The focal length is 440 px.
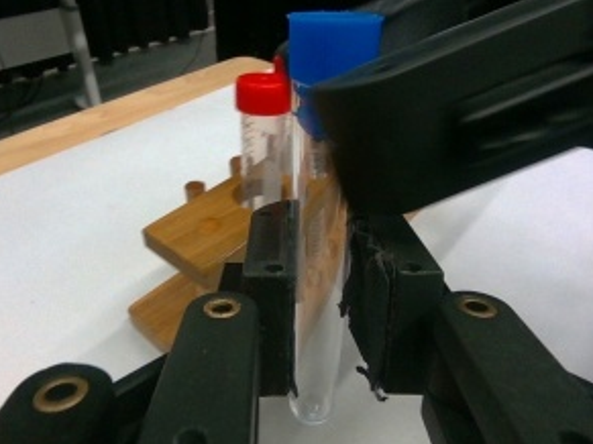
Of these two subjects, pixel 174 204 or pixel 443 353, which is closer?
pixel 443 353

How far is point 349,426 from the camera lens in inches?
7.73

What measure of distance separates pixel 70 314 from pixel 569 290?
28.7cm

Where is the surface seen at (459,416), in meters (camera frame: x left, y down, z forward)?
(-0.025, 0.030, 0.069)

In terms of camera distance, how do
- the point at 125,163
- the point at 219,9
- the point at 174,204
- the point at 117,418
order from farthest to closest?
the point at 219,9 → the point at 125,163 → the point at 174,204 → the point at 117,418

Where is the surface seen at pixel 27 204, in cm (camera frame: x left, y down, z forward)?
(19.1, -1.2, 30.6)

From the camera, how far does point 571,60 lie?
68 millimetres

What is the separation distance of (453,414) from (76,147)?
1.238 feet

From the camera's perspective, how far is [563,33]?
0.066 meters

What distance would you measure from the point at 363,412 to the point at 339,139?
0.170 m

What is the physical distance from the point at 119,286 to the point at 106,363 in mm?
52

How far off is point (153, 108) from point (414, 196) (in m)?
0.449

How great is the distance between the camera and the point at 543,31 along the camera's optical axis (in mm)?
65

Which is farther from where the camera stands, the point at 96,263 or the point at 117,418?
the point at 96,263

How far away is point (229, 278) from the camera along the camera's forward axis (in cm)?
9.3

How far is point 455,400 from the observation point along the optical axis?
0.069 metres

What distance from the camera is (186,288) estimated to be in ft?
0.768

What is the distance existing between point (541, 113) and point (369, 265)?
0.122 ft

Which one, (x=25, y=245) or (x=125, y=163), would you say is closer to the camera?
(x=25, y=245)

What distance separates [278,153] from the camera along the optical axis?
172 mm

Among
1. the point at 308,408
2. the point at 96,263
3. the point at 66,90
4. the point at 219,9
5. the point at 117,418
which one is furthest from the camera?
the point at 66,90

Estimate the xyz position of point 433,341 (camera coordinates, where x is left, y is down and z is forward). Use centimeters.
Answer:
(-2.2, 2.0, 7.4)

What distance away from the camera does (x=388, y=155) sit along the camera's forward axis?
0.070m
